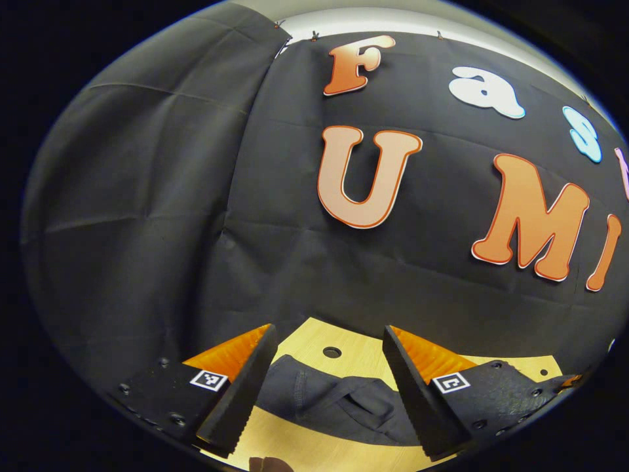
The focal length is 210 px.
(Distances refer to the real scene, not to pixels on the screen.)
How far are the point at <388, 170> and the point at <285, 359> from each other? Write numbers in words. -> Sixty-four centimetres
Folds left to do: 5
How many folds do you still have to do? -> I still have 5 folds to do.
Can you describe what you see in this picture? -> Two dark gripper fingers with orange parts reach toward a dark folded cloth on a pale wooden surface, with large colourful letters on a black fabric backdrop behind.
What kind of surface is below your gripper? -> It is a pale, wood-look tabletop.
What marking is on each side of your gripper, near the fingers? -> Each side has a small black-and-white square marker.
